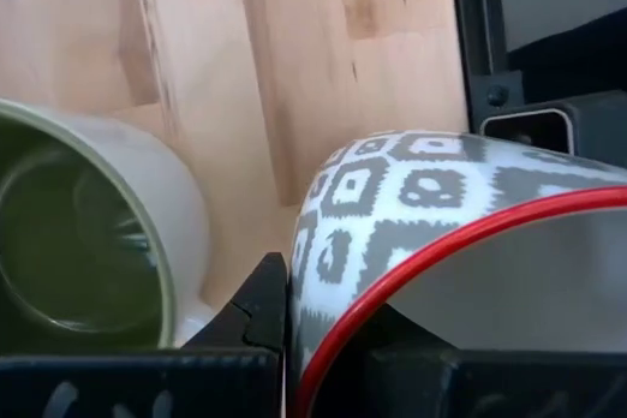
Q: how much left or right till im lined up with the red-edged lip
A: 4.3 centimeters to the right
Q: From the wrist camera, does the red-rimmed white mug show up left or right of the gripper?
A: right
